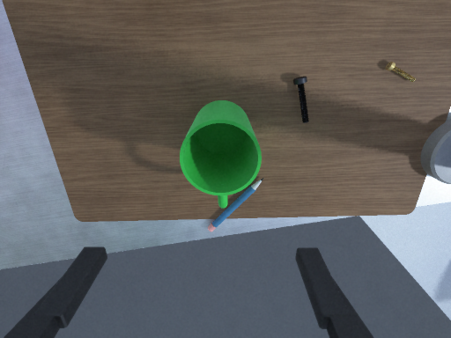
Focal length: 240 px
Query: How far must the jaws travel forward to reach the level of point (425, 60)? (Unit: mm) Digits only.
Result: 224
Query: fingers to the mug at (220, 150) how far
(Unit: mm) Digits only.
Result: 220
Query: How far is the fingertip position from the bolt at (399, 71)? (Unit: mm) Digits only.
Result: 308
